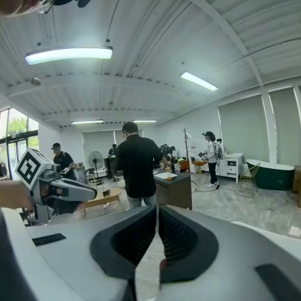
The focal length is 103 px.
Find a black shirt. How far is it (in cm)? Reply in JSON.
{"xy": [137, 163], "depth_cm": 108.8}
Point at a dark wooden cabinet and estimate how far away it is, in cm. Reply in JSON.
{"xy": [175, 189], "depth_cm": 148.4}
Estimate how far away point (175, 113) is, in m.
4.880
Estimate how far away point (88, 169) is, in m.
4.168
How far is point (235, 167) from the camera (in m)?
2.653
